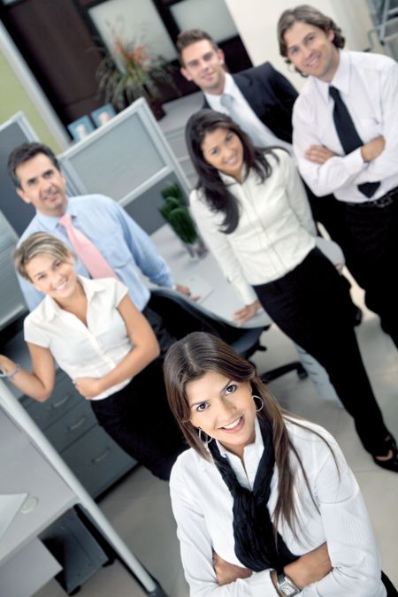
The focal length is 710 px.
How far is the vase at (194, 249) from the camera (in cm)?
339.8
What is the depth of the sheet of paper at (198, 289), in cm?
313.7
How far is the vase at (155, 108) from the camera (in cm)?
626.0
